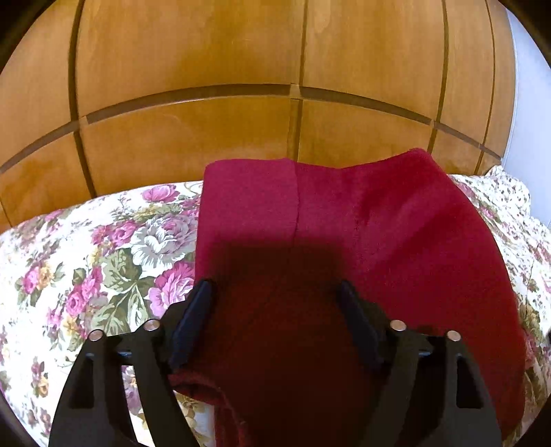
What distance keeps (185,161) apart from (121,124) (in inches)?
5.31

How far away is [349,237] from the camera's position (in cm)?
14.5

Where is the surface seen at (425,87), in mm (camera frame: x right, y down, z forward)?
(344, -331, 310)

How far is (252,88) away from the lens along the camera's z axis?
0.275 meters

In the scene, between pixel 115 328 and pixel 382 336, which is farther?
pixel 115 328

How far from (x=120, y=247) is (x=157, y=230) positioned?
4.4 cm

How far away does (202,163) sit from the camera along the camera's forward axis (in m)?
0.331

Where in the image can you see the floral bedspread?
(86, 258)

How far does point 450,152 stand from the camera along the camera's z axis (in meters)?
0.444

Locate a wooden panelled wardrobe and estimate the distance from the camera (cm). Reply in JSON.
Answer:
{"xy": [206, 69], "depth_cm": 23.7}

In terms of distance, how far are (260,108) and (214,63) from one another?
10.8 centimetres

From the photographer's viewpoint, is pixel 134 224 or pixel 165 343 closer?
pixel 165 343

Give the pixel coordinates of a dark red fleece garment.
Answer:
(378, 224)

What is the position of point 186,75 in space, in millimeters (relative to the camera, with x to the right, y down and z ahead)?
(-131, -232, 233)

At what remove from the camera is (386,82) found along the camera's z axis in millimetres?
299

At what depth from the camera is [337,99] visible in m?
0.312

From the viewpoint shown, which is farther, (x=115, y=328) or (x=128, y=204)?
(x=128, y=204)

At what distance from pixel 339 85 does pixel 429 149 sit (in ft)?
1.059

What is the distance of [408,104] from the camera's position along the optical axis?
335 mm

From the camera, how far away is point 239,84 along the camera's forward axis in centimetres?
26.6
